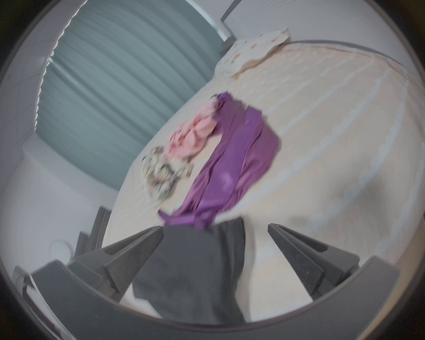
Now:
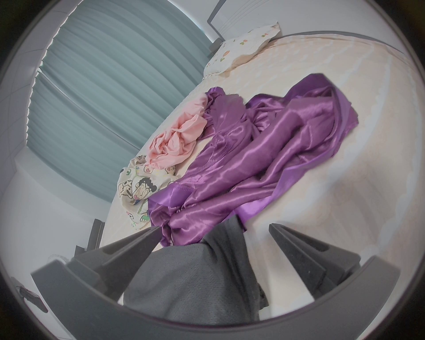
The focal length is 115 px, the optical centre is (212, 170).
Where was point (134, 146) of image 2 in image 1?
[143, 137]
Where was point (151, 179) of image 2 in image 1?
[170, 166]
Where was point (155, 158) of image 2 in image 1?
[174, 149]
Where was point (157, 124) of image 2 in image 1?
[167, 116]
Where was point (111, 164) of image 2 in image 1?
[119, 153]
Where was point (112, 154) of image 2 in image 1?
[121, 143]
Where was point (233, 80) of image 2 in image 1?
[241, 84]
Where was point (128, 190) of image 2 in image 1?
[151, 173]
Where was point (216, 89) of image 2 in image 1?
[225, 94]
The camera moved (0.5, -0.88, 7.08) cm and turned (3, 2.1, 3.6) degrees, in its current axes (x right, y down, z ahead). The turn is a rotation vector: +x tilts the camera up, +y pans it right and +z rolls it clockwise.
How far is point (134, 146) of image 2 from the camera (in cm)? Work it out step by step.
In image 1: (143, 137)
Lens distortion: too large to triangulate
Depth by eye ≈ 148.0 cm
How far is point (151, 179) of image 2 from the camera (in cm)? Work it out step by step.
In image 1: (170, 166)
Lens distortion: too large to triangulate
Depth by eye ≈ 21.7 cm
